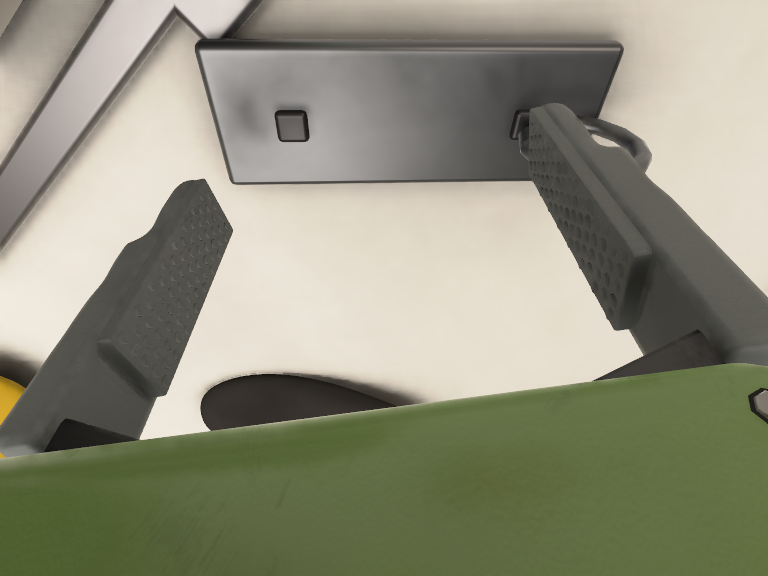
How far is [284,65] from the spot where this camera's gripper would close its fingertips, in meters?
0.049

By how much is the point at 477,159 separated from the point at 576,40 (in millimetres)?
52

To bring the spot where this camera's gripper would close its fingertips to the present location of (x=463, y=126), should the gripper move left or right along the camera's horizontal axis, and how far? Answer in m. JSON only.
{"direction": "right", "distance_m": 0.037}

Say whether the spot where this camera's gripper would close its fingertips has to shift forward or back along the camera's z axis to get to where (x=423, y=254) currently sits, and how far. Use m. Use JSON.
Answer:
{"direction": "forward", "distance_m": 0.083}

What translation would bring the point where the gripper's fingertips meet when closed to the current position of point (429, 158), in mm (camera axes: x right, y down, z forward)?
(24, -16, 34)

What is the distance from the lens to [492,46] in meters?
0.148

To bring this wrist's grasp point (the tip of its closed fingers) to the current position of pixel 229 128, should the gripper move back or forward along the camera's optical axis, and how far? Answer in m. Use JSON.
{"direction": "forward", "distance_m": 0.020}

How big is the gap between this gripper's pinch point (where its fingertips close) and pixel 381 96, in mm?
37

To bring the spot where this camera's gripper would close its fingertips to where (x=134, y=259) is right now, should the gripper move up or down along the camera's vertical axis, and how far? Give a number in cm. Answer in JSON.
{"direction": "down", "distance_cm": 3.0}

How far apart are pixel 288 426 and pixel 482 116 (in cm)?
14.8

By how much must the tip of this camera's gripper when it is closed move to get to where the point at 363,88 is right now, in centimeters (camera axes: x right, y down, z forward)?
(-0.2, -3.5, 1.3)

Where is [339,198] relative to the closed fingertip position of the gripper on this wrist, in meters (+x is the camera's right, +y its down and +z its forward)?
(-0.015, -0.005, 0.059)

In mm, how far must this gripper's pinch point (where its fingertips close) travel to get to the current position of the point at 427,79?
45

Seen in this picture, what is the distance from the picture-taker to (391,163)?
17.6 cm

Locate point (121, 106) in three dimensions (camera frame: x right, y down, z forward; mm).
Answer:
(-104, -72, 170)

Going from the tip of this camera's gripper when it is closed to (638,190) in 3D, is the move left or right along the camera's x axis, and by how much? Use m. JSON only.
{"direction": "right", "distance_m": 0.058}

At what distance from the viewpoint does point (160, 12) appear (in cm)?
14.2

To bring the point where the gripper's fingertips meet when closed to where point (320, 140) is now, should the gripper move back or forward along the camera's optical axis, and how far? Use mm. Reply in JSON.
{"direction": "forward", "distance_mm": 26}

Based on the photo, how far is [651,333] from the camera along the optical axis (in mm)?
82

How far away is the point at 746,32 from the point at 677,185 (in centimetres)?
6.3
